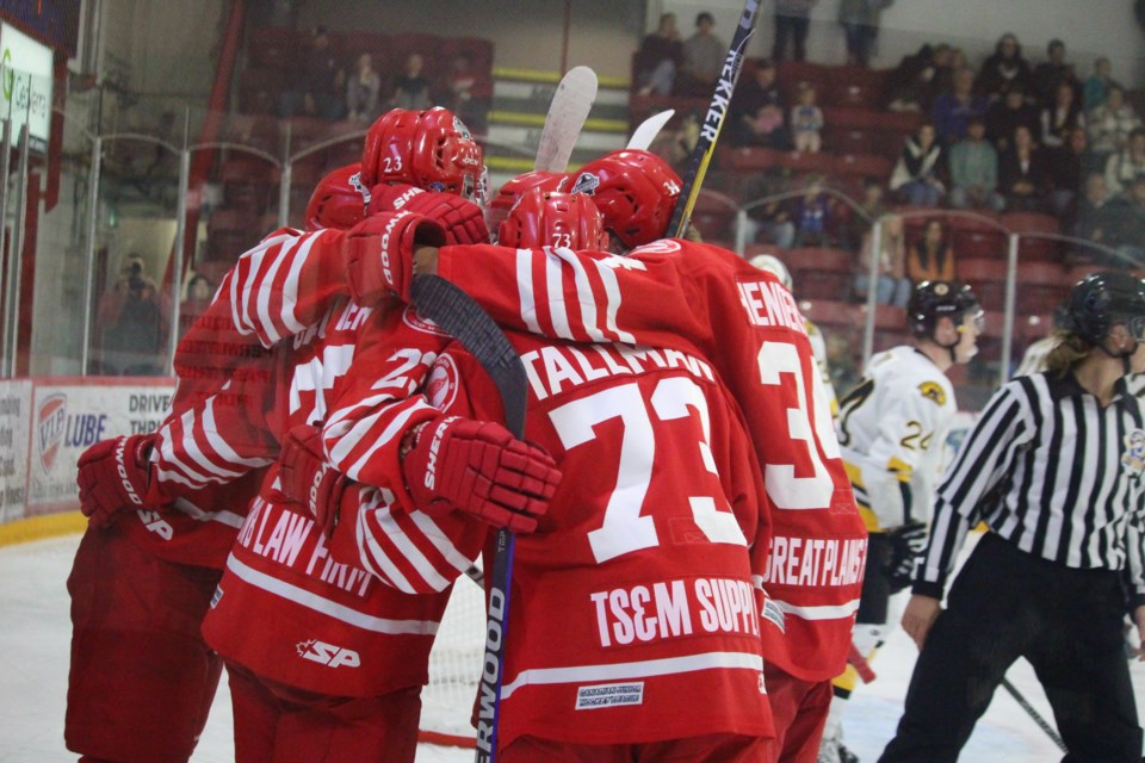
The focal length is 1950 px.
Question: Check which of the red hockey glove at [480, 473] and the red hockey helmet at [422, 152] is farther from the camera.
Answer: The red hockey helmet.

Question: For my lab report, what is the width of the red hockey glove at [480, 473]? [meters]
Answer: 0.164 meters.

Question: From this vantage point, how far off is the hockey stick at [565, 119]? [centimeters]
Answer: 492.0 centimeters.

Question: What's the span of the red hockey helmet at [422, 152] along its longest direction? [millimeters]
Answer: 264 millimeters.

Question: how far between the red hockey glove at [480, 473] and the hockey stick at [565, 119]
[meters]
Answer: 1.716 meters.

